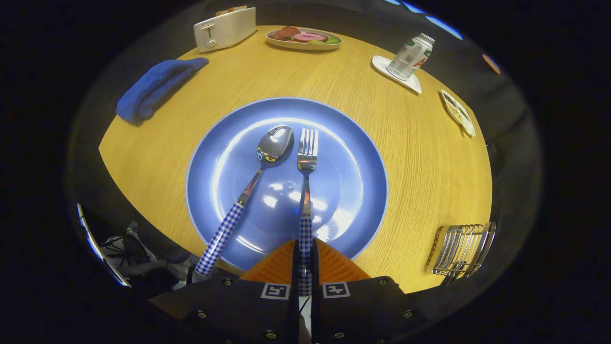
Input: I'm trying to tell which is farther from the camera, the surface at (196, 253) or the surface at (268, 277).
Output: The surface at (196, 253)
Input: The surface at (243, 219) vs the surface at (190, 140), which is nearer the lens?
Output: The surface at (243, 219)
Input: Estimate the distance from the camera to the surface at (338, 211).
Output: 16.1 cm
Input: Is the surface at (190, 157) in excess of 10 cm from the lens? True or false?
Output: True
